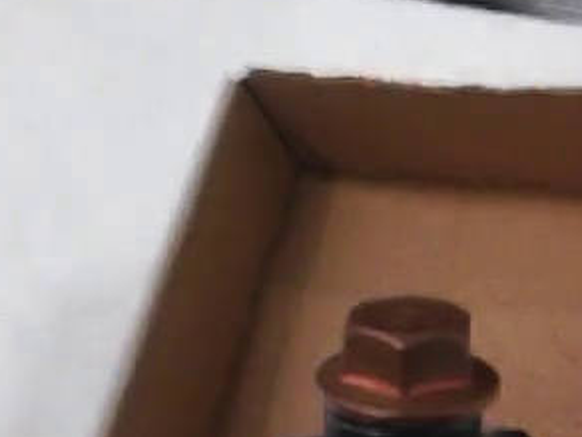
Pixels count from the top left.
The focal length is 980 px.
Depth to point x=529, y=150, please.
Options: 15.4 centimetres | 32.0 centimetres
32.0 centimetres
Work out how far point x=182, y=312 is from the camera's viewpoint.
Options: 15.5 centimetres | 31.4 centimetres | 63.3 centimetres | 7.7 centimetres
31.4 centimetres
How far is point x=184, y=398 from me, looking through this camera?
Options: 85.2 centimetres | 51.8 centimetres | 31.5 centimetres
31.5 centimetres
